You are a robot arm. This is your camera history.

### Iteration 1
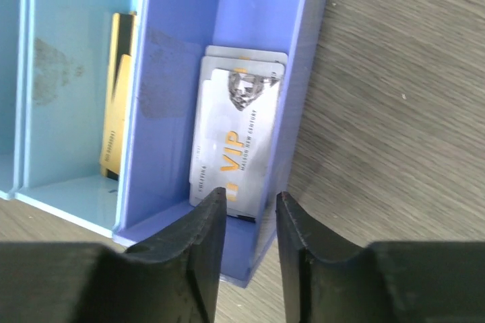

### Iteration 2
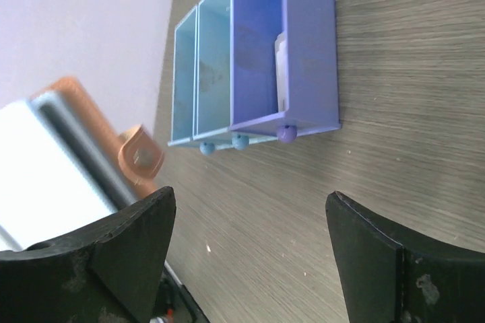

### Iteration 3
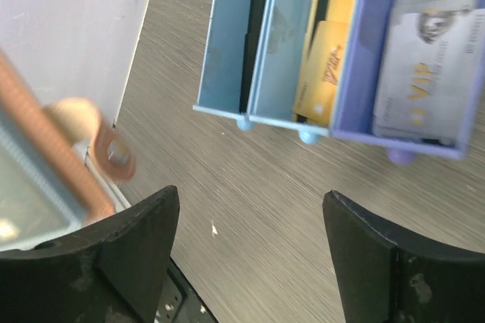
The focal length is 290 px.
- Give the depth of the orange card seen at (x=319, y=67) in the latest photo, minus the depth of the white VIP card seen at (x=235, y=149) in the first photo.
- 77 mm
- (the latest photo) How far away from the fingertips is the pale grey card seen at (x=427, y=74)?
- 162 mm
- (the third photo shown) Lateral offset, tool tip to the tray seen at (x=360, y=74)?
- right: 76 mm
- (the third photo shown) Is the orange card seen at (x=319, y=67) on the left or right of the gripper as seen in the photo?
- right
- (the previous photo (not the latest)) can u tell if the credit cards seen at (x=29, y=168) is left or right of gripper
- left
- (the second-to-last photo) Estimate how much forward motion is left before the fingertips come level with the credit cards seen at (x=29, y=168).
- 13 mm
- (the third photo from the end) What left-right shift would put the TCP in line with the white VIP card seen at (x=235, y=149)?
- left: 10 mm
